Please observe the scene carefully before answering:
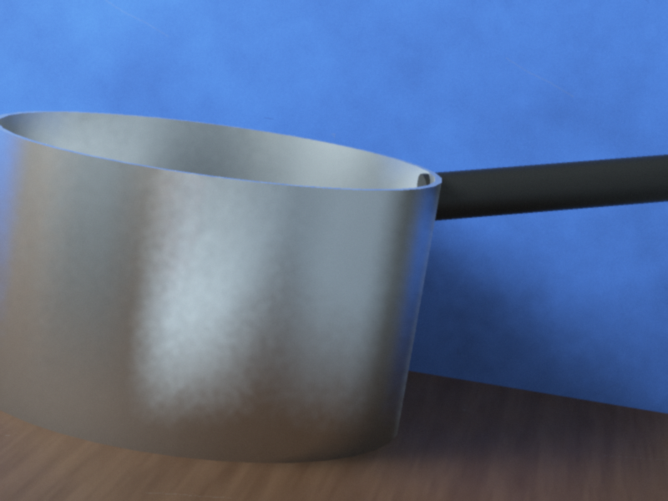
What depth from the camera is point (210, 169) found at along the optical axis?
0.94 metres

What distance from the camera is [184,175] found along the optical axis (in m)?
0.74

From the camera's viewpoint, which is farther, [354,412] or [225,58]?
[225,58]

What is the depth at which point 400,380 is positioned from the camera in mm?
827

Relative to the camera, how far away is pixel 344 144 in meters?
0.97

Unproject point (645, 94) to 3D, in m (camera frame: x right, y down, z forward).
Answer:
(0.155, -0.078, 0.945)

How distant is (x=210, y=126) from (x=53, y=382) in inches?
8.11

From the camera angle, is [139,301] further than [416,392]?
No

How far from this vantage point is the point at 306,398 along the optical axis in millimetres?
775

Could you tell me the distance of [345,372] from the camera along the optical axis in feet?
2.57

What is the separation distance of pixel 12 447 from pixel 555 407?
310mm

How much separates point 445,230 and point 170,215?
9.93 inches

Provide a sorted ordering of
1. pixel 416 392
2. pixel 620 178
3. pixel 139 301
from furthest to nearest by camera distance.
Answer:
pixel 416 392, pixel 620 178, pixel 139 301

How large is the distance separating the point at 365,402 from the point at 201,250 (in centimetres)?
10.5

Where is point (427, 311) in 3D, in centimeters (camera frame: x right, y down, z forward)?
(4.8, 3.2, 97.5)

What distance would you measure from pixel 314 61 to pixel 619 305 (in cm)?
19.8

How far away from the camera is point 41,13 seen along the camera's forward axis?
0.98 m

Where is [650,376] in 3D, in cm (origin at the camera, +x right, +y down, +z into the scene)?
(16.1, 6.4, 96.4)

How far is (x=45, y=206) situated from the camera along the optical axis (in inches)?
30.24

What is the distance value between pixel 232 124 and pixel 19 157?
0.21 m

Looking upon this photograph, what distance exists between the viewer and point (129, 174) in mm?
747

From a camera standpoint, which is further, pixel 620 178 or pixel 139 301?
pixel 620 178

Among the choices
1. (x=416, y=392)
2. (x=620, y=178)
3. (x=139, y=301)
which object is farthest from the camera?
(x=416, y=392)
